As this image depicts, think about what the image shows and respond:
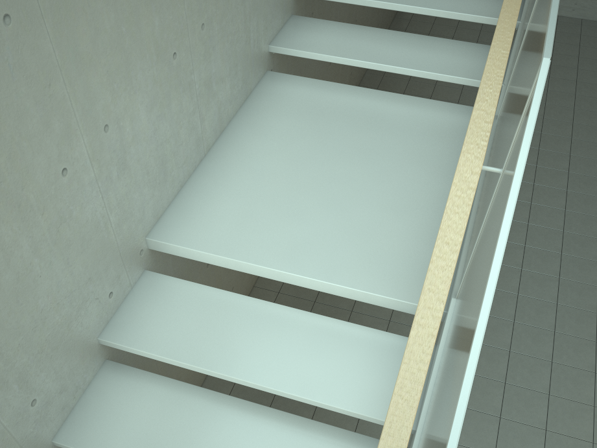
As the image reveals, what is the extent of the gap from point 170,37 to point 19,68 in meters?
1.00

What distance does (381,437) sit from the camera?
1.46 meters

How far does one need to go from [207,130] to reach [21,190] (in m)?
1.51

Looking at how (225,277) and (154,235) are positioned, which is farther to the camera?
(225,277)

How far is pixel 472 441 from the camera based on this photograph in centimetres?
364

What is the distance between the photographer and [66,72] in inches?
84.0

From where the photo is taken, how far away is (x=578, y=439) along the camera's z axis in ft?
12.0

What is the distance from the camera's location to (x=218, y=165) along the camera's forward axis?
331 centimetres

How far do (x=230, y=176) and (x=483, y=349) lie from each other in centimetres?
244

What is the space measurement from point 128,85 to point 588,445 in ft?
11.8

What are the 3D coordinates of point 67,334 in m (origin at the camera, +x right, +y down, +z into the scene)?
(-0.98, 0.45, 2.30)

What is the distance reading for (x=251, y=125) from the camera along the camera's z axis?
3.63 meters

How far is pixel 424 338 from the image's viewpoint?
1.62m

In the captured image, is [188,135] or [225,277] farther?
[225,277]

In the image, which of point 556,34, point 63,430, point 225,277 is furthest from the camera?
point 556,34

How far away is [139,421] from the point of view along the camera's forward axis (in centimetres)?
235

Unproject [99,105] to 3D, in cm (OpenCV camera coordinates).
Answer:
(-77, -44, 234)

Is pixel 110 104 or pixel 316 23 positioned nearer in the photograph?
pixel 110 104

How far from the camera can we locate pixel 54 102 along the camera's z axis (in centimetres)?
208

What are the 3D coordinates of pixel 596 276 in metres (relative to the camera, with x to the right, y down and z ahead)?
(2.61, 0.46, 4.94)

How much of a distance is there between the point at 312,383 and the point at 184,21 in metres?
1.79

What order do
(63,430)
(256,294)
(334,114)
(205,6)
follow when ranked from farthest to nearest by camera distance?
1. (256,294)
2. (334,114)
3. (205,6)
4. (63,430)

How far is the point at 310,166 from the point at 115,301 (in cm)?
134
